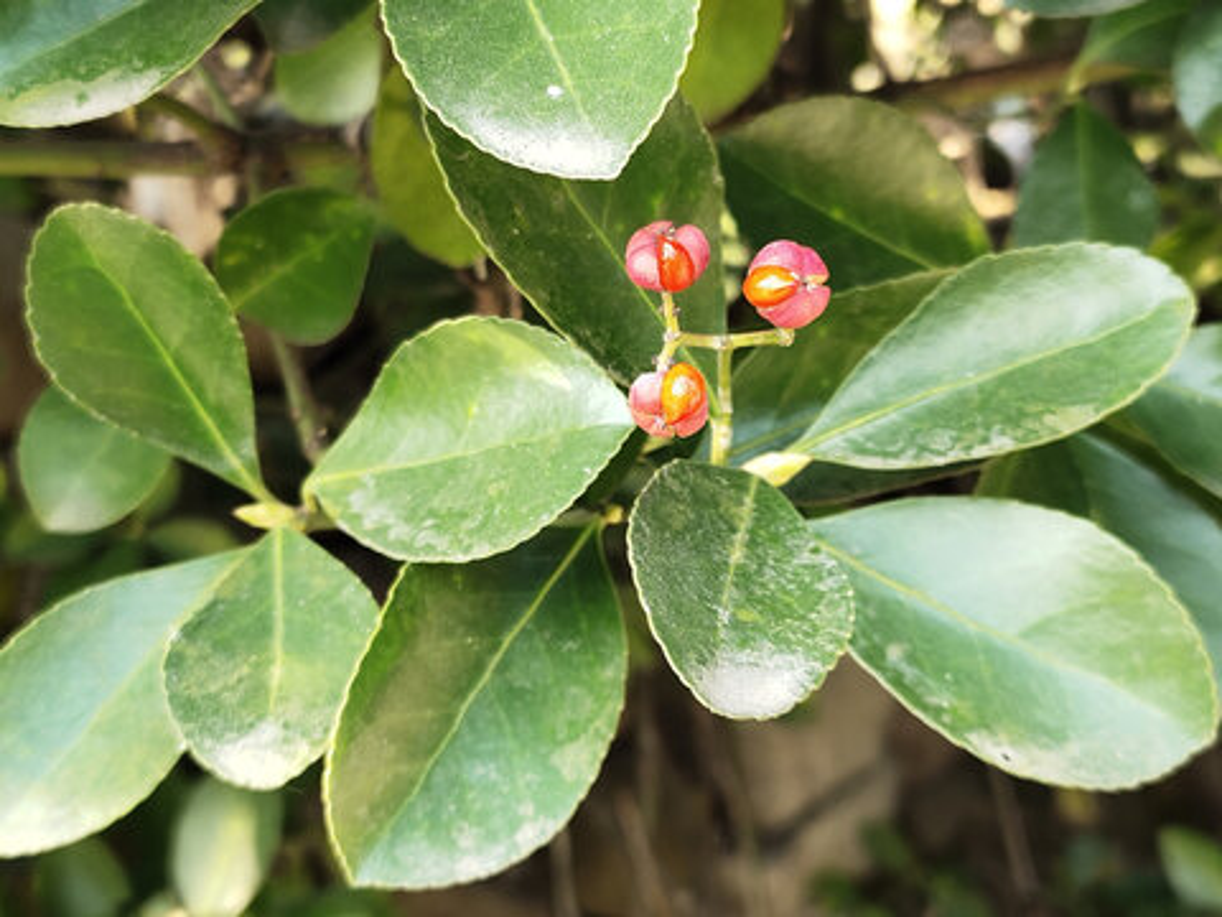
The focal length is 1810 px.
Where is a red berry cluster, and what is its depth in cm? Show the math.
Location: (675, 273)
Edges: (630, 406), (780, 240)
Span in pixels = sqrt((780 - 630)^2 + (406 - 240)^2) = 224 px
Actual span: about 2.5 cm
Depth = focal length * actual span / span in pixels = 1810 * 2.5 / 224 = 20.2 cm
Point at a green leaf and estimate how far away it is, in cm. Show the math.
Location: (1009, 360)
Edges: (790, 452), (1187, 289)
Span in pixels = sqrt((1187 - 790)^2 + (452 - 289)^2) = 429 px
Actual span: about 5.2 cm
Depth = focal length * actual span / span in pixels = 1810 * 5.2 / 429 = 21.9 cm
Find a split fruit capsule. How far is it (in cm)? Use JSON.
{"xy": [787, 284], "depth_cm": 19.9}
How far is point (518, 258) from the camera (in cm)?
20.6
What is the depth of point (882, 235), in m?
0.256
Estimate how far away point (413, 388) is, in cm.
21.4
